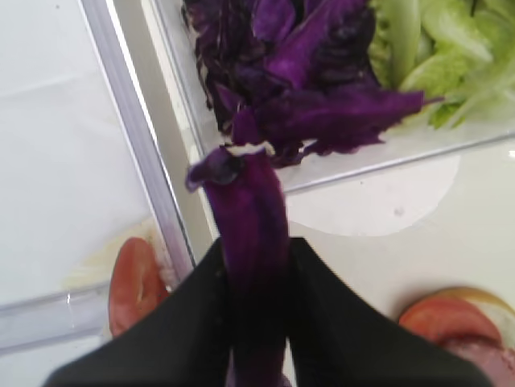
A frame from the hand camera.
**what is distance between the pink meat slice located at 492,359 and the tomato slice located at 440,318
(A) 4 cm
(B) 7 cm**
(A) 4 cm

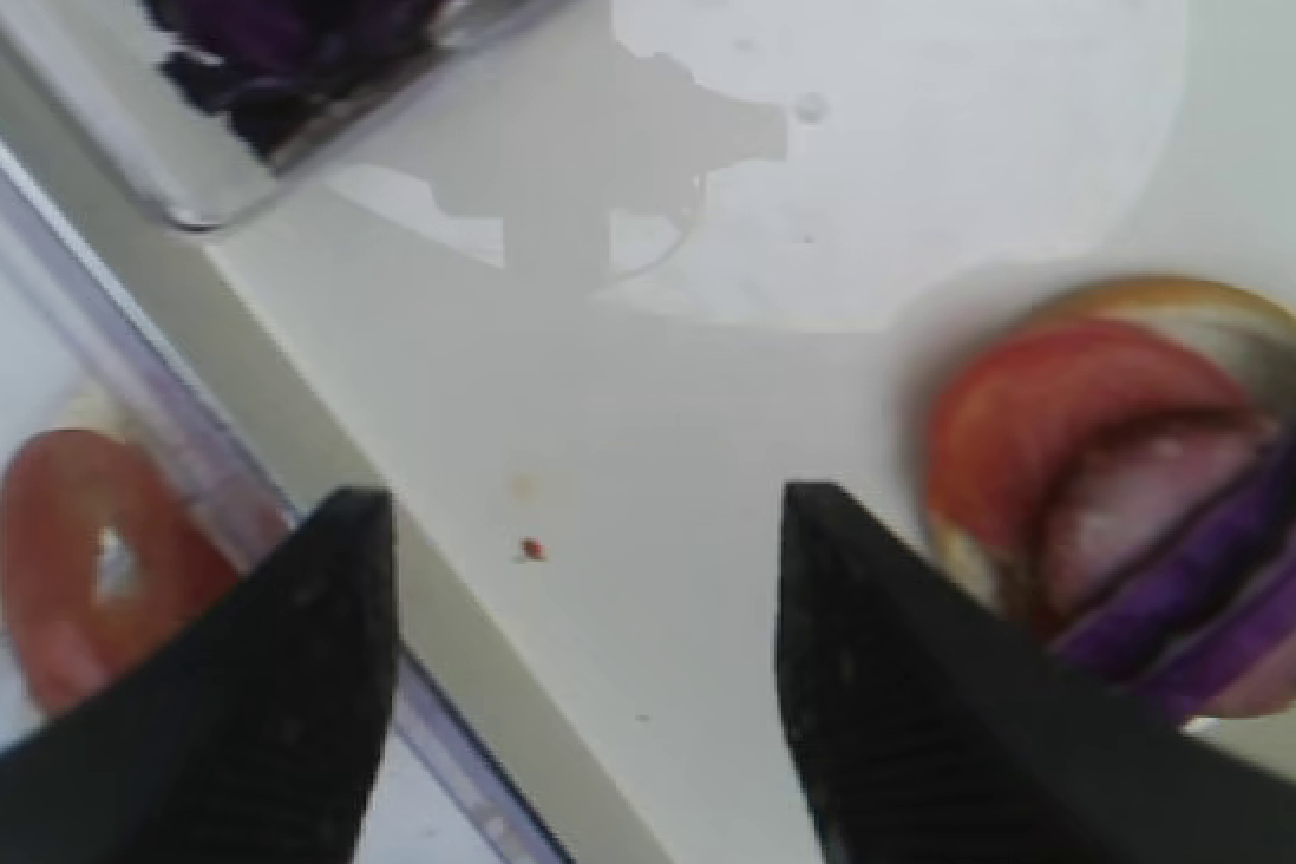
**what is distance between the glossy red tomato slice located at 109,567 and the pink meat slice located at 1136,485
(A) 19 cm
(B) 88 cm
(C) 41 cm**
(A) 19 cm

